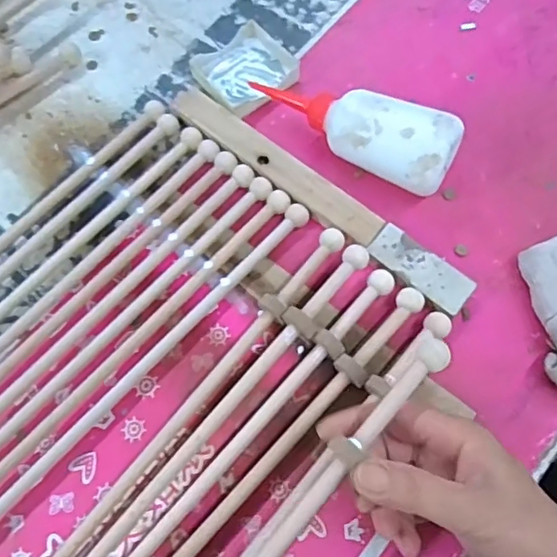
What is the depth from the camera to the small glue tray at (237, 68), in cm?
49.1
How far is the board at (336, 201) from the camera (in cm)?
43.6
